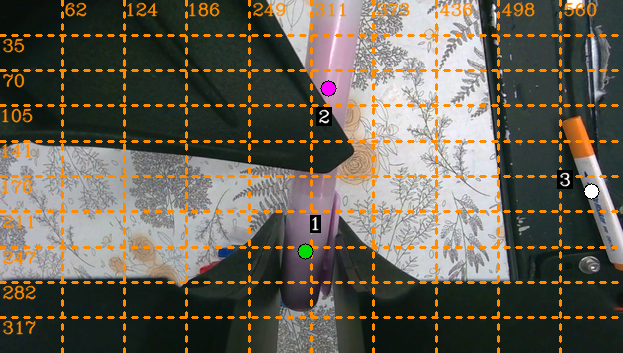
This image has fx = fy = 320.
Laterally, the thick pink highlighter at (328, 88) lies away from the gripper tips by 7 mm to the right.
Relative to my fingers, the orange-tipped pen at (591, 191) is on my right.
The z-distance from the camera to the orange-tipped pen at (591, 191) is 238 mm.
